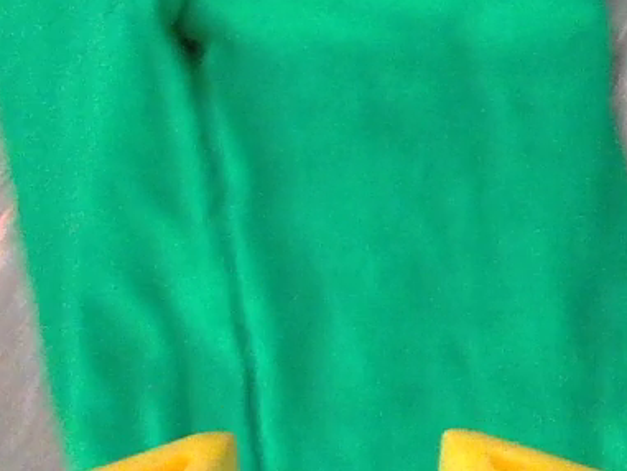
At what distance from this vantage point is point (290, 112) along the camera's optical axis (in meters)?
0.193

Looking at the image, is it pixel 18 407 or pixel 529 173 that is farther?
pixel 18 407

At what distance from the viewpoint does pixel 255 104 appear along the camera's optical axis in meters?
0.200

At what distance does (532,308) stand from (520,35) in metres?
0.067

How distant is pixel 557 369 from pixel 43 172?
0.669 ft

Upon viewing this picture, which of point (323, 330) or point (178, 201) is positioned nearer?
point (323, 330)

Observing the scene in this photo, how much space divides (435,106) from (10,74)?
189 mm

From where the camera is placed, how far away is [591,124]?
0.485ft

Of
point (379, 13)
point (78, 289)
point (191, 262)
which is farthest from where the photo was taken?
point (78, 289)

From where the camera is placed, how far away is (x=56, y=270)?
0.840 feet

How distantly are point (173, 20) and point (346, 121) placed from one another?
0.246ft

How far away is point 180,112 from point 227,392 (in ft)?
0.306

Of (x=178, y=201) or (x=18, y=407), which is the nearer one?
(x=178, y=201)

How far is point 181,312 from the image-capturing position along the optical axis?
0.721 ft

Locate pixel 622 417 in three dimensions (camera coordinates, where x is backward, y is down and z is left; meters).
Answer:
(-0.147, 0.042, -0.072)

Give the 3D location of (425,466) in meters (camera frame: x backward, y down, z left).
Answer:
(-0.174, 0.062, -0.030)

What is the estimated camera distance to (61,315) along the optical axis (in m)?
0.255

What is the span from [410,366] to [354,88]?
7.9 centimetres

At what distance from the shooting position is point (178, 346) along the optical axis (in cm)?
22.1

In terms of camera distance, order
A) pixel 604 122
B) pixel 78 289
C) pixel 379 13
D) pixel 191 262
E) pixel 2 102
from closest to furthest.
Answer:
pixel 604 122, pixel 379 13, pixel 191 262, pixel 78 289, pixel 2 102

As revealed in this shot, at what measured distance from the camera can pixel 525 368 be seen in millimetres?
158

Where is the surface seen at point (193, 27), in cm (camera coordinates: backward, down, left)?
(-21.2, -6.9, 4.0)

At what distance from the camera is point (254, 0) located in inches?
7.79
